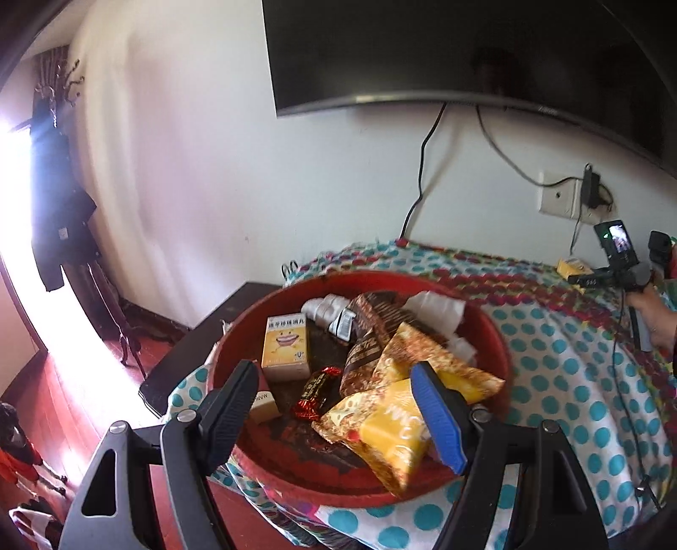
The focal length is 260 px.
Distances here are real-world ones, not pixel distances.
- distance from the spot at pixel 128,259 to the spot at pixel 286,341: 1520 millimeters
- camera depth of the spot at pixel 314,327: 358 millimeters
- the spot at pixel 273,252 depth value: 722 millimeters
